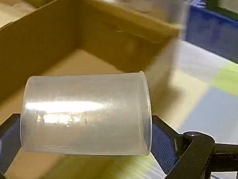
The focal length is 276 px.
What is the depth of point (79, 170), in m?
0.27
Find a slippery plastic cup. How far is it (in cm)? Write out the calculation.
Location: (85, 116)
Endpoints: (21, 113), (151, 113)
Apparent span = 151 - 21 = 130 px
Actual span ~ 6.2 cm
Distance from the camera = focal length * actual span / apparent span = 276 * 6.2 / 130 = 13.2 cm
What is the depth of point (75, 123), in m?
0.13
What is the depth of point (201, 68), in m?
0.51
